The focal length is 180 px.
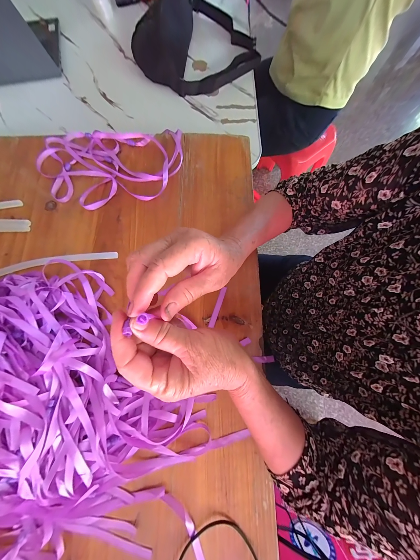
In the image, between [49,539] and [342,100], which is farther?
[342,100]

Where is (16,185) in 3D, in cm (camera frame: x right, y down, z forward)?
(-40.2, -19.7, 37.3)

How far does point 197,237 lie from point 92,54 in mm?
768

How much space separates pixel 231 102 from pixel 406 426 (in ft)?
2.28

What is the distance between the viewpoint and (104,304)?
0.31 metres

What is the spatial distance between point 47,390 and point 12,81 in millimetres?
788

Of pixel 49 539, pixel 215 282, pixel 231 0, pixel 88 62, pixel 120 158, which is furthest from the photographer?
pixel 231 0

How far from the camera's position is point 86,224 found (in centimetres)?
34.6

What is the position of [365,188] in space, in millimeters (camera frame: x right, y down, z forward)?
(191, -112, 220)

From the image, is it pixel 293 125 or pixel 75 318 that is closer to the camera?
pixel 75 318

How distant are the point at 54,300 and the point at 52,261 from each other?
7.3 centimetres

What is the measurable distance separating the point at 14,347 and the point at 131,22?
99.2 cm

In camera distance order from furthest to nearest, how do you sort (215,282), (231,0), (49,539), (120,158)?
(231,0), (120,158), (49,539), (215,282)

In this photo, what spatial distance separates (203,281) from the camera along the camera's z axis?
0.17 m

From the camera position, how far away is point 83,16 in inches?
22.07

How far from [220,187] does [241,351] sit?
31.8 centimetres

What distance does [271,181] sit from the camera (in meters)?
1.28

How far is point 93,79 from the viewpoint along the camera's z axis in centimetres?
49.0

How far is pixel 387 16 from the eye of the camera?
0.43m

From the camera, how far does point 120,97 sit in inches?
18.48

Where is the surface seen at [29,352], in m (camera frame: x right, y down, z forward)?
(-0.249, 0.101, 0.247)

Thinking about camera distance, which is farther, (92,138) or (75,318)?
(92,138)

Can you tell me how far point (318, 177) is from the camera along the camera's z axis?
0.885ft
